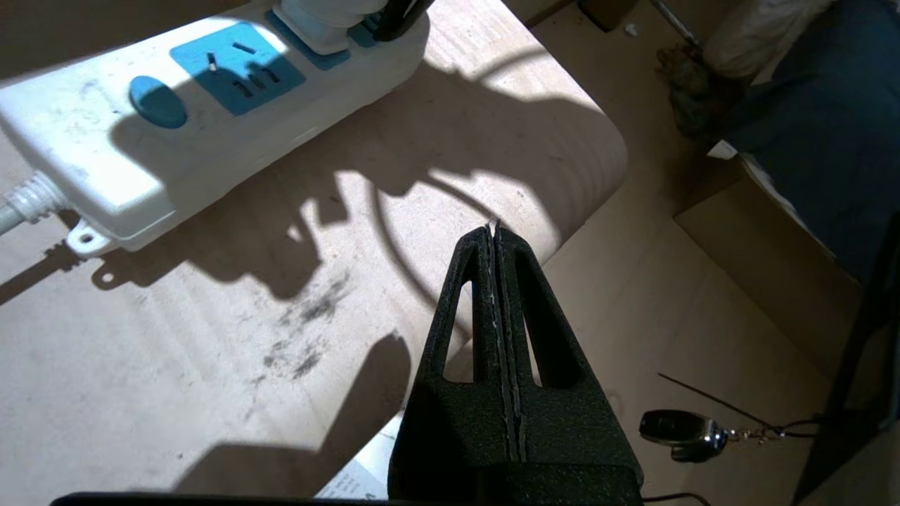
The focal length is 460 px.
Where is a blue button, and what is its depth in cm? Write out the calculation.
Location: (157, 102)
Opposite edges: (133, 79), (179, 126)
Size in pixels = √((179 - 133)² + (126 - 79)²) = 66 px
Real size ≈ 2.0 cm
Distance = focal length × real size / size in pixels = 460 × 2.0 / 66 = 13.9 cm
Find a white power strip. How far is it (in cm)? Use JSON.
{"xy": [132, 166], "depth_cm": 14.1}
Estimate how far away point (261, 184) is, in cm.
21.9
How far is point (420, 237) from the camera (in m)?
0.241
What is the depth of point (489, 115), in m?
0.295
